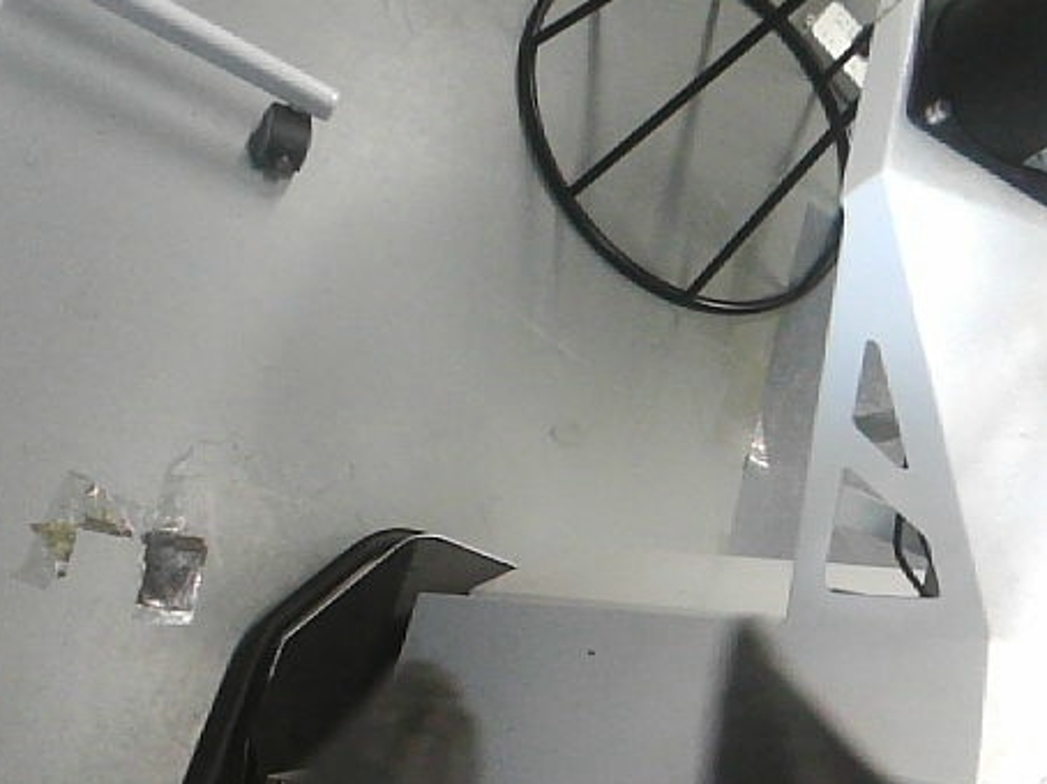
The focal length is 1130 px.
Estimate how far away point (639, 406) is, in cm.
128.2
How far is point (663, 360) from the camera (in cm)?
131.5
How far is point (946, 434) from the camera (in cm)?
45.6
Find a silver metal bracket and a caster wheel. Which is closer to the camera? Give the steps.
Silver metal bracket: pixel (988, 443), depth ~ 46.6 cm
Caster wheel: pixel (275, 139), depth ~ 108.0 cm
Comparison: 46.6 < 108.0
Closer: silver metal bracket
